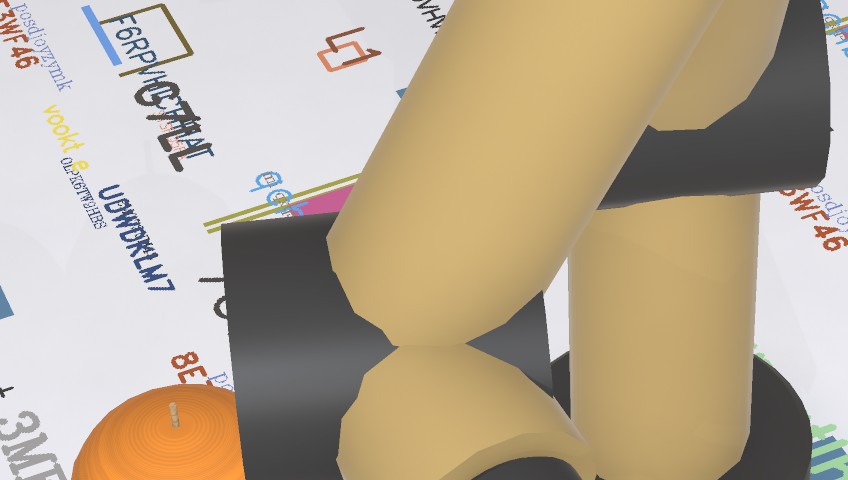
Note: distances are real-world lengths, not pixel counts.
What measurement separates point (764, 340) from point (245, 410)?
0.346m

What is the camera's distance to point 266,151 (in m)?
1.184

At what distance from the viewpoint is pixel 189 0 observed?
1.262 m

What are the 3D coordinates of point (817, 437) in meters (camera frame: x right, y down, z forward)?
(0.146, 0.073, 1.050)

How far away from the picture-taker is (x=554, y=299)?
3.643 feet

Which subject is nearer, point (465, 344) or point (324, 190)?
point (465, 344)

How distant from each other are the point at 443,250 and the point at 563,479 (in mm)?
71

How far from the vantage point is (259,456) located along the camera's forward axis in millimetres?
802

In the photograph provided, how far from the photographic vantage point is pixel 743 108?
860mm

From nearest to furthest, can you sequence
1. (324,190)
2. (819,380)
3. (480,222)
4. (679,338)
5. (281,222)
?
(480,222), (281,222), (679,338), (819,380), (324,190)

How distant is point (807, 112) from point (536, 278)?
124mm

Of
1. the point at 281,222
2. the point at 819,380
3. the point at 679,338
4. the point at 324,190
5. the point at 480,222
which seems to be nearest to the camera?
the point at 480,222

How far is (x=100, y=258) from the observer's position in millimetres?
1141

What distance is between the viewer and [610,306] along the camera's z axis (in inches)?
36.73

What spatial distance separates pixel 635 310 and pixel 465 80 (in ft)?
0.639

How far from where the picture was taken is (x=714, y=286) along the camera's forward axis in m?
0.923

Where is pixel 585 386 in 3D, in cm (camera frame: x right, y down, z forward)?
(5.6, 5.0, 97.2)

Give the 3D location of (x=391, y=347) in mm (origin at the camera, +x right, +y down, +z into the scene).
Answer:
(-9, 30, 795)

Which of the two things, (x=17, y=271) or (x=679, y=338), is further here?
(x=17, y=271)

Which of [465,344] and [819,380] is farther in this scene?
[819,380]

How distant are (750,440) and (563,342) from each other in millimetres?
114

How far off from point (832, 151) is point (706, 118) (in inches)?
12.71

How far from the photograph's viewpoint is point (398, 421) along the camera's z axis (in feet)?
2.569
